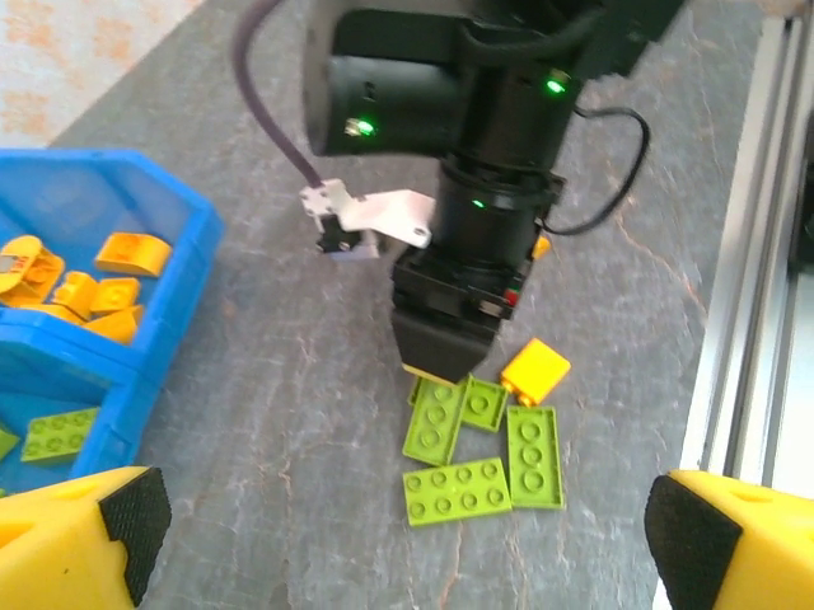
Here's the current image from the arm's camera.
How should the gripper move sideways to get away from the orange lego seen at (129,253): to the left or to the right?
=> right
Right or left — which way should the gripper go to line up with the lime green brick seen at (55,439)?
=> left
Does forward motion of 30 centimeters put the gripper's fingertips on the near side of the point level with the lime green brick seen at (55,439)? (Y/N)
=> N
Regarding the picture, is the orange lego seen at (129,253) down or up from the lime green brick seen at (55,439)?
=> up
